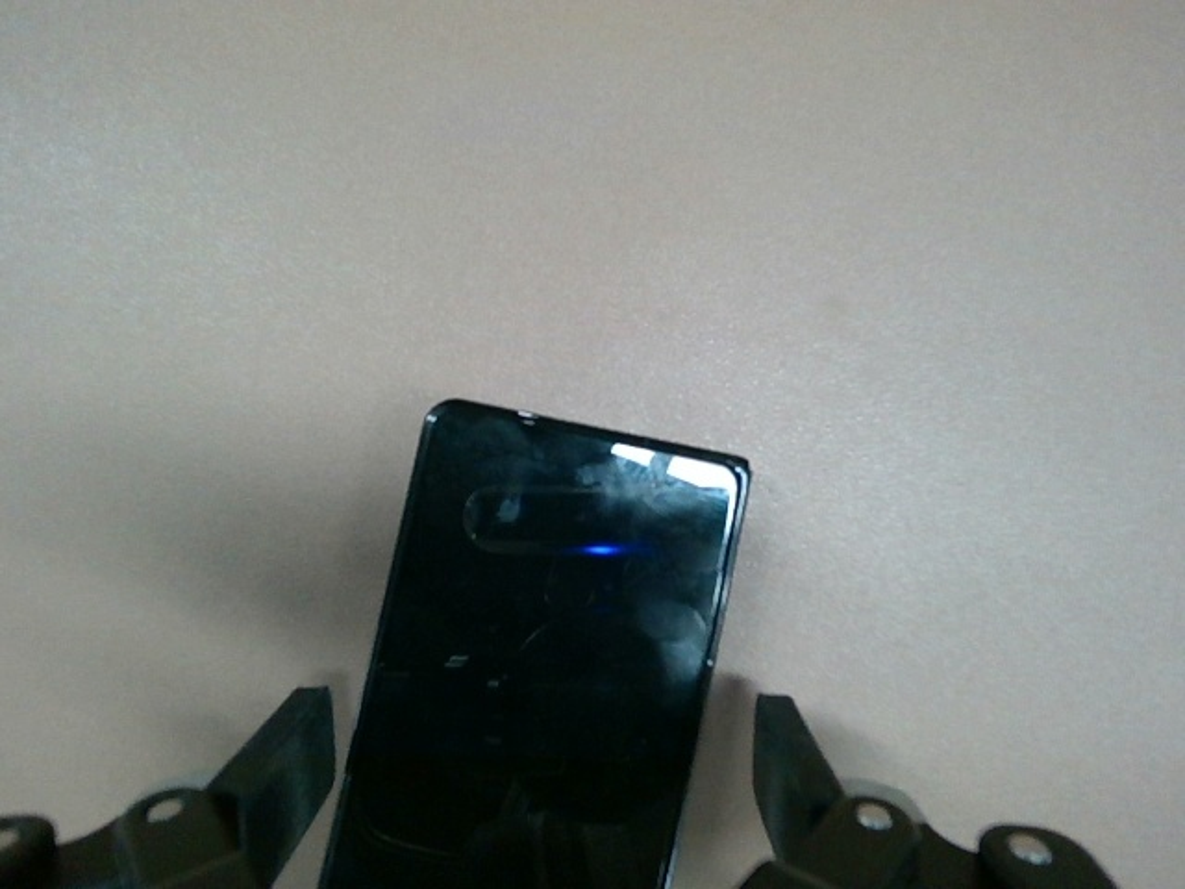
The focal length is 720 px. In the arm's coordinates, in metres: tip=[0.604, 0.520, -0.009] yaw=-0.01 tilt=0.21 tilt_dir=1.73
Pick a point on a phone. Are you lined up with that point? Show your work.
Phone: pixel (547, 649)
Spot straight below the gripper: (550, 708)
Offset right in the picture: about 0.002 m
Offset up in the picture: about 0.016 m
Picture right, in the arm's axes = (cos(yaw), sin(yaw)) = (cos(-0.01), sin(-0.01)) = (1.000, -0.010)
Picture up, in the arm's axes = (-sin(yaw), cos(yaw)) = (0.010, 1.000)
Move = offset right * picture right + offset up * picture up = 0.002 * (1.000, -0.010) + 0.016 * (0.010, 1.000) = (0.002, 0.016) m
New position = tip + move = (0.604, 0.520) + (0.002, 0.016) = (0.606, 0.536) m
Distance to move = sqrt(0.002^2 + 0.016^2) = 0.016 m
Lined up (within 0.02 m)? 0.016 < 0.02, so yes
